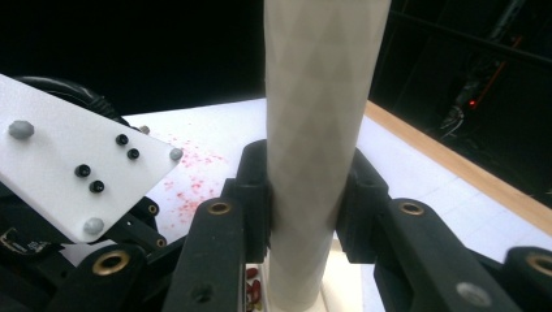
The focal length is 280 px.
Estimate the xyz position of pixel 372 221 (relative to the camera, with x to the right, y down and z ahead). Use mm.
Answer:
(27, 18, 79)

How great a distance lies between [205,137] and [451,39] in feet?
3.522

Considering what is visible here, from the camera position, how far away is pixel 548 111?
1.354 metres

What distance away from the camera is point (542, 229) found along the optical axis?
1.110 feet

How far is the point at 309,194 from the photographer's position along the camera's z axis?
0.254 ft

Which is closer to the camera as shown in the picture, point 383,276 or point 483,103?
point 383,276

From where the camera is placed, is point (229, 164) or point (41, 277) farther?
point (229, 164)

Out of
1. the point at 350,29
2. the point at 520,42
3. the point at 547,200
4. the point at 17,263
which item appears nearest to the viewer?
the point at 350,29

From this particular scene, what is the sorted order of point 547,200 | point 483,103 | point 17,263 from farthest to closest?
1. point 483,103
2. point 547,200
3. point 17,263

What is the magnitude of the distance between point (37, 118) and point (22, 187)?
22 millimetres

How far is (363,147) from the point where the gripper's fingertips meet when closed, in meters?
0.311

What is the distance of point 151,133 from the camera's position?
356mm

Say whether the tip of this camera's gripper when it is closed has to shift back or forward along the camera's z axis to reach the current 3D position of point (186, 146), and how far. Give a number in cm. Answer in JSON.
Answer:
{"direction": "forward", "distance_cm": 23.0}

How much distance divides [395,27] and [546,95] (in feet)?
2.811

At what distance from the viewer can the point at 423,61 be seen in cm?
120.5

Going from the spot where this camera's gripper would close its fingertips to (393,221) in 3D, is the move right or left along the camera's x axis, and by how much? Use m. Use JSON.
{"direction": "right", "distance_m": 0.019}

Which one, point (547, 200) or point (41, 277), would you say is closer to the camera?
point (41, 277)

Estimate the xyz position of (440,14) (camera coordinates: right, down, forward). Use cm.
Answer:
(70.1, -59.9, 119.1)

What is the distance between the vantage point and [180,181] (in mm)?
293

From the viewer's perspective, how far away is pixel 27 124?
8.3 centimetres

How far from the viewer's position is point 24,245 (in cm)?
11.6

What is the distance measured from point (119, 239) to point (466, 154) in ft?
6.783

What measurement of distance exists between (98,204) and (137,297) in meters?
0.058

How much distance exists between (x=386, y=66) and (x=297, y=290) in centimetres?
138.5

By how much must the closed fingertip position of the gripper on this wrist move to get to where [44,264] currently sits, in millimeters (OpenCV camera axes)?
(-111, 42, 12)

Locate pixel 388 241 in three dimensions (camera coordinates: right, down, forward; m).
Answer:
(0.028, 0.021, 0.070)

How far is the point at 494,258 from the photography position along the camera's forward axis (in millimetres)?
271
